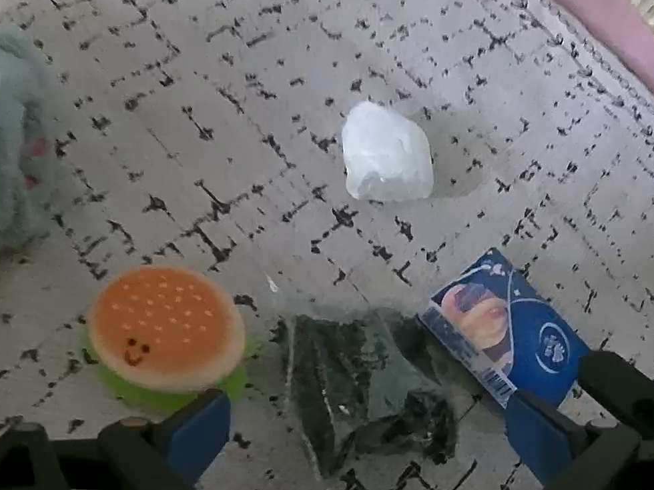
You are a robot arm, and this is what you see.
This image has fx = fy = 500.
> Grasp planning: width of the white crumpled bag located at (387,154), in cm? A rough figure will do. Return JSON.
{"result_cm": 4}
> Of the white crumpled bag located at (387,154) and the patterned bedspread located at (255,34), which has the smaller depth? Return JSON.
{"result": "white crumpled bag"}
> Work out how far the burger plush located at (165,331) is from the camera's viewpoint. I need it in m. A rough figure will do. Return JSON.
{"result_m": 0.15}
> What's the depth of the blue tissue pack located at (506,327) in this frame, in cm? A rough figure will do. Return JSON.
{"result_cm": 20}
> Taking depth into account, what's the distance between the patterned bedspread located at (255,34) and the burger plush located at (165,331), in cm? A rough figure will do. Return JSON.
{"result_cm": 19}
